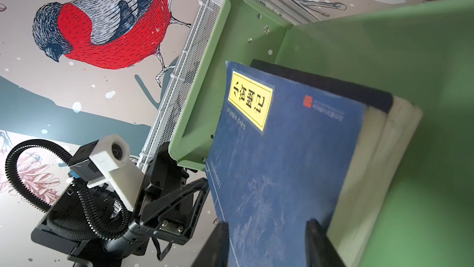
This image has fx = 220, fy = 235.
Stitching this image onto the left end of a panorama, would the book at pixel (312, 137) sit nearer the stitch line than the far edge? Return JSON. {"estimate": "yes"}
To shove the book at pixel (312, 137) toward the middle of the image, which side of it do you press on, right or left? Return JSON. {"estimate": "right"}
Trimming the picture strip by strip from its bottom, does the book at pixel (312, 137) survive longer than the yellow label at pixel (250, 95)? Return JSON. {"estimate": "no"}
